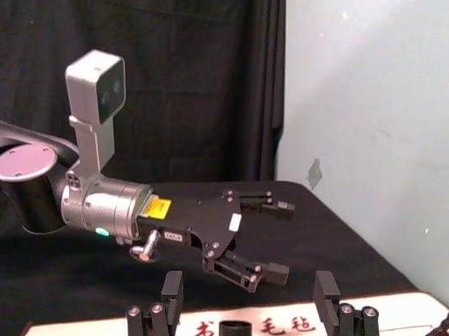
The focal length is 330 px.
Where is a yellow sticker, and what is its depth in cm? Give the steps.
Pixel: (157, 209)
Edge pixels: (147, 204), (168, 211)
Apparent size = sqrt((168 - 147)^2 + (211 - 204)^2) = 22 px
Actual size: about 2.2 cm
Distance = focal length * actual size / apparent size = 330 * 2.2 / 22 = 33.0 cm
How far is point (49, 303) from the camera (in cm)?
38.6
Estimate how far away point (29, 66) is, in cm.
73.2
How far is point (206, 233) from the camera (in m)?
0.305
